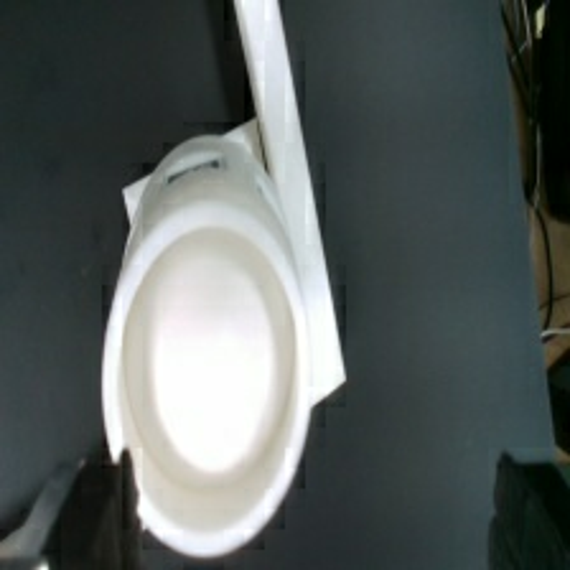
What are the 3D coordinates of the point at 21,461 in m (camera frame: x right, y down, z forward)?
(-0.169, 0.065, 0.254)

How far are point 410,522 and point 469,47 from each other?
0.20 meters

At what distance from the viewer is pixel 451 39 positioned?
284 millimetres

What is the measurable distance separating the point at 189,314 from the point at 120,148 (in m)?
0.14

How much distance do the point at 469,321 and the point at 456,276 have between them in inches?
0.91

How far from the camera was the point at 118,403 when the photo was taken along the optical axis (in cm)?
12.2

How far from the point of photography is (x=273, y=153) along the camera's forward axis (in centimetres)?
23.7

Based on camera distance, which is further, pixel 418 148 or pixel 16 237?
pixel 418 148

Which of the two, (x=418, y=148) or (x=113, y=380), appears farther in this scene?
(x=418, y=148)

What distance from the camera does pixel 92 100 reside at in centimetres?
24.4

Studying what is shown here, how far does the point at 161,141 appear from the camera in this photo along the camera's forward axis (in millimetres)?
253

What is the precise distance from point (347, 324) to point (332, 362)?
0.118 feet

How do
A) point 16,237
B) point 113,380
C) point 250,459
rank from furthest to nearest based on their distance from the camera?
point 16,237
point 250,459
point 113,380

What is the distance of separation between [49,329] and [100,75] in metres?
0.09

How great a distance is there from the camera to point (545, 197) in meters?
1.04

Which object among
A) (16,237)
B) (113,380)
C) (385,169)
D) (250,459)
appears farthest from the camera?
(385,169)

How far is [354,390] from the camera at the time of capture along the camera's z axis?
0.29 metres

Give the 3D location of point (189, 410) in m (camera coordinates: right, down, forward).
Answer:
(-0.034, 0.025, 0.138)

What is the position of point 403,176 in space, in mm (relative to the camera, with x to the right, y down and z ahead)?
(81, -41, 286)

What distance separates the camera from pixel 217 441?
0.14 m

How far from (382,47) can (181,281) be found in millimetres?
195

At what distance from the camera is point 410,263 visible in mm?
292

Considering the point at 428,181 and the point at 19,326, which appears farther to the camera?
the point at 428,181
